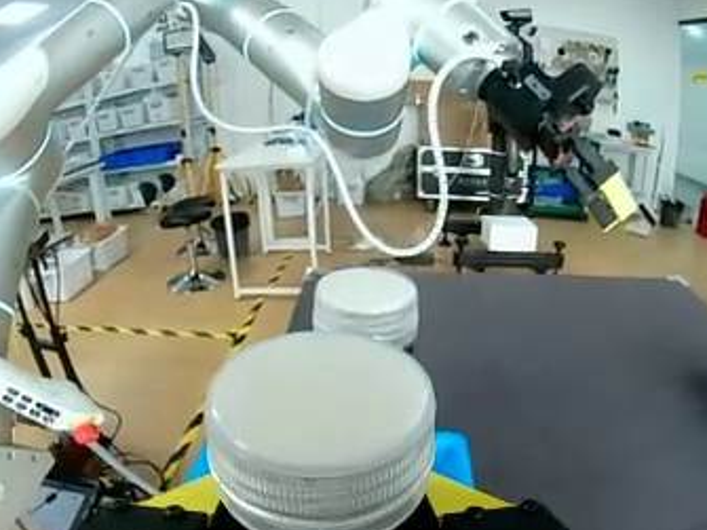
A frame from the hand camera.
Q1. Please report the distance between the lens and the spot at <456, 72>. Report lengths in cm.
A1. The depth is 41.6 cm.

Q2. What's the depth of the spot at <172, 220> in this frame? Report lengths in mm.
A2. It's roughly 2410 mm from the lens.

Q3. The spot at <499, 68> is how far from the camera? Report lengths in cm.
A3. It's 39.9 cm away.

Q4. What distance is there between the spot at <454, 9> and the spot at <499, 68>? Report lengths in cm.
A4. Roughly 8.2 cm in a straight line.

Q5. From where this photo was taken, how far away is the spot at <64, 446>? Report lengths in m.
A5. I'd say 1.111 m.

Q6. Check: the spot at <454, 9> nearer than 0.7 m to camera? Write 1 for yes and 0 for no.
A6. 1

